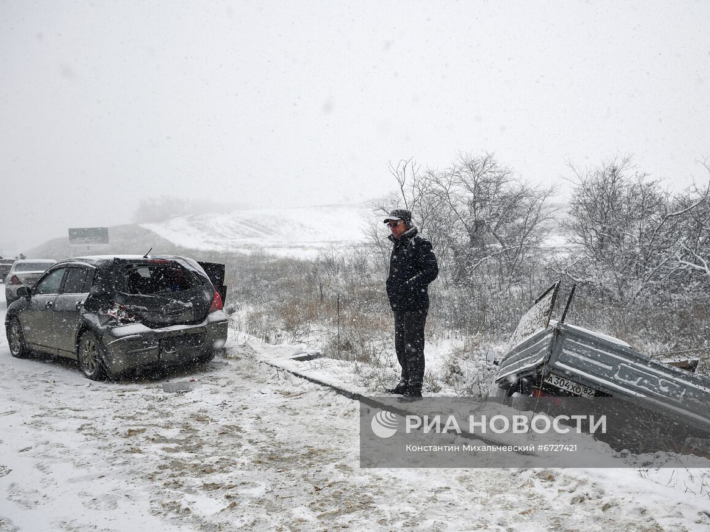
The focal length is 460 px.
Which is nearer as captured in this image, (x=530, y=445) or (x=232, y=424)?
(x=530, y=445)

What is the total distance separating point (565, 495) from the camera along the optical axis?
314 cm

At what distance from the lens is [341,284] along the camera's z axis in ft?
54.9

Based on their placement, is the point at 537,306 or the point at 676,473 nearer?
the point at 676,473

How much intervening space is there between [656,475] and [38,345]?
8.11 m

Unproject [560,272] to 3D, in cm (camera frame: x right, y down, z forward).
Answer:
(615, 20, 1357)

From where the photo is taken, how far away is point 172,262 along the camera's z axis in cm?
657

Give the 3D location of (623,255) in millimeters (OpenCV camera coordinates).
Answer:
(7341, -280, 12350)

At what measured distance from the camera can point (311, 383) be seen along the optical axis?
600 cm

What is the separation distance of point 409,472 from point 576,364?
167 cm

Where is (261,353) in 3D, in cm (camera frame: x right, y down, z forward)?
(-159, 149, 776)

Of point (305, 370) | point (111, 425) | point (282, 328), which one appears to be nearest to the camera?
point (111, 425)

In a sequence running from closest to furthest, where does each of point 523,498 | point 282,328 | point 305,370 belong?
point 523,498, point 305,370, point 282,328

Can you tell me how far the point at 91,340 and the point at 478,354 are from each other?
5665mm

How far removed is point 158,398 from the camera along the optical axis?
18.0 feet

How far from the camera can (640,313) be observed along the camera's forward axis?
1044cm

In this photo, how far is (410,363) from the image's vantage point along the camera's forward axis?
16.6ft

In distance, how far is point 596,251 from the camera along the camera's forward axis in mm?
13360

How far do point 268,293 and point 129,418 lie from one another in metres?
11.2

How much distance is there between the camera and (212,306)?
6769mm

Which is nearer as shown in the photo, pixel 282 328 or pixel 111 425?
pixel 111 425

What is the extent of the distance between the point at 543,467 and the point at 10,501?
3.82 meters

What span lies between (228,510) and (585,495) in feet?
7.92
